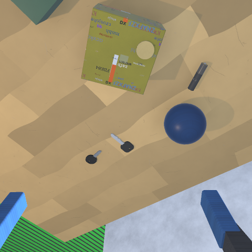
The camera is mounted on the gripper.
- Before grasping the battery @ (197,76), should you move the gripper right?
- Yep.
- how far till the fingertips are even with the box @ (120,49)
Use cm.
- Around 20.7 cm.
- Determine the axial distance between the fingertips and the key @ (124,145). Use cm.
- Around 29.9 cm.
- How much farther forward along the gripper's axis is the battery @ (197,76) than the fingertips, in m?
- Around 0.260 m.
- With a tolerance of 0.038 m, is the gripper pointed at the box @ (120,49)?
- Nope.
